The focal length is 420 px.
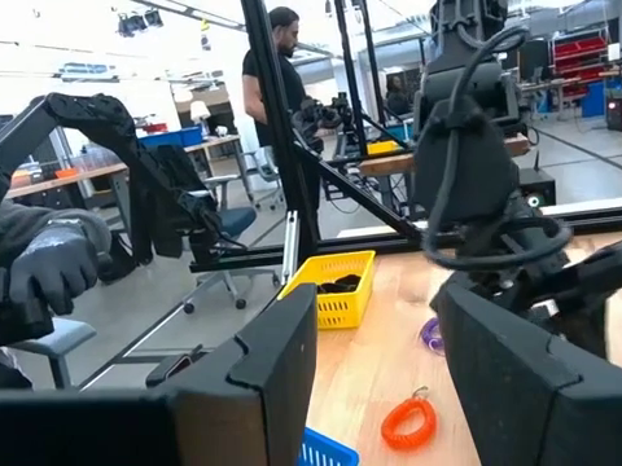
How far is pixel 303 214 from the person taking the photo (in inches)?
32.61

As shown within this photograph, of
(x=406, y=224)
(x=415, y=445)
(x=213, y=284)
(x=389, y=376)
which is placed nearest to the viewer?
(x=415, y=445)

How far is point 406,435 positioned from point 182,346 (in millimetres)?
2313

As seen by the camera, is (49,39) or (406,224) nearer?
(406,224)

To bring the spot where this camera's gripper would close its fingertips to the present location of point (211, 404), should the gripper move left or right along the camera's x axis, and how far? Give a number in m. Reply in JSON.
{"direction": "left", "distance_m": 0.029}

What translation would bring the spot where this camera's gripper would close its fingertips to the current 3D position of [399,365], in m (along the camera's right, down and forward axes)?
(0.079, 0.129, 0.351)

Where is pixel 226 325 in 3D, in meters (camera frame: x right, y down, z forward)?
(-0.511, 0.564, 2.616)

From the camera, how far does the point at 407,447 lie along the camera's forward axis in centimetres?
35.1

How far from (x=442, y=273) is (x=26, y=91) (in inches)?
215.33

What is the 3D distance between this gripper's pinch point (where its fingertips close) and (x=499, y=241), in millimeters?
212

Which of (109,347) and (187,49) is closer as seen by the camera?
(109,347)

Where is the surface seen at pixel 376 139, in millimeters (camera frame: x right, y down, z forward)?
(364, -519, 2298)

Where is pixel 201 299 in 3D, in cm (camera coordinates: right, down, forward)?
(-78.4, 48.1, 311.4)

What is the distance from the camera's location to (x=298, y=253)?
0.83m

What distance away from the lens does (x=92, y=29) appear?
16.028ft

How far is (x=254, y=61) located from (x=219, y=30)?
474.8 cm

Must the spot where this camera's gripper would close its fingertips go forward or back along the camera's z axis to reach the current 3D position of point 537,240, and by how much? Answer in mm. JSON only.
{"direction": "forward", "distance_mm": 173}

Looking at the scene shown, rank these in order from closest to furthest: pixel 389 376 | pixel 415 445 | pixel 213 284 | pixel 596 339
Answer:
pixel 596 339 → pixel 415 445 → pixel 389 376 → pixel 213 284

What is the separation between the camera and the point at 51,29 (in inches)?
187.78

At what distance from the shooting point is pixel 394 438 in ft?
1.18

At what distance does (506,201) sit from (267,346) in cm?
22.7

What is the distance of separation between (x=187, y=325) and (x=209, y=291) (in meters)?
0.52

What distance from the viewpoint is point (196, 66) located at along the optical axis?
5.05 metres

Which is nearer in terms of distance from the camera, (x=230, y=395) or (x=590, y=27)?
(x=230, y=395)

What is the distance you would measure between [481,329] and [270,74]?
754 millimetres

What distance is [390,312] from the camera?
576 mm

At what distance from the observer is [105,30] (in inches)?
193.81
